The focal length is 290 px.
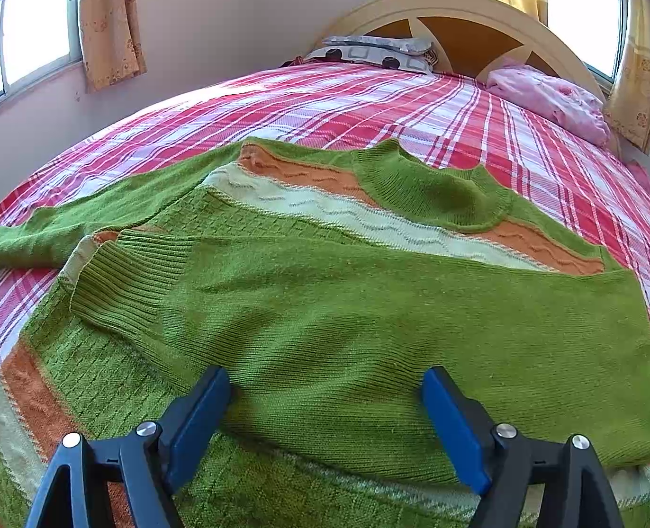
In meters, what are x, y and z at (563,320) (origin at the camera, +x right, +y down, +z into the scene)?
(0.139, 0.029, 0.125)

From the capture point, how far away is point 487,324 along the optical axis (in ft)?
0.412

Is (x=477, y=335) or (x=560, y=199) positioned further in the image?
(x=560, y=199)

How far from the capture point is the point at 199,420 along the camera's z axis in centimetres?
7.3

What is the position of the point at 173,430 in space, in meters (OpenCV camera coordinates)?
(-0.042, 0.045, 0.062)

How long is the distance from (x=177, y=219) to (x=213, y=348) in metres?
0.113

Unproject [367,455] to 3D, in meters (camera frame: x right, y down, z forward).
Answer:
(0.015, 0.066, 0.084)

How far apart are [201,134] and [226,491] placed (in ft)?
1.306

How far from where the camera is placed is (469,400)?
0.078 meters

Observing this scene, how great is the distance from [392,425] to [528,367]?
7.5 centimetres

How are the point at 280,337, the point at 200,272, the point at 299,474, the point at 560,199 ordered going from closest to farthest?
the point at 299,474 → the point at 280,337 → the point at 200,272 → the point at 560,199

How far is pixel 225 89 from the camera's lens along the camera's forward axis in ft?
2.051

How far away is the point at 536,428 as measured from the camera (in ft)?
0.273

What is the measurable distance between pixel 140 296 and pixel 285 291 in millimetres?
82

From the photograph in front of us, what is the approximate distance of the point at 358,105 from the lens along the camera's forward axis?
433 mm

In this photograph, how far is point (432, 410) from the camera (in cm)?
8.8

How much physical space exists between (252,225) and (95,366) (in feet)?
0.421

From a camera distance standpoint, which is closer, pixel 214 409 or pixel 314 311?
pixel 214 409

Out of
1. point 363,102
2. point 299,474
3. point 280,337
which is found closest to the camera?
point 299,474

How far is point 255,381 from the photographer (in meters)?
0.106

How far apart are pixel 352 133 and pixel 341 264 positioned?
9.19 inches

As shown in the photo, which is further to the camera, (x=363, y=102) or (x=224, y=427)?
(x=363, y=102)

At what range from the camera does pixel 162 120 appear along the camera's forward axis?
0.449 metres
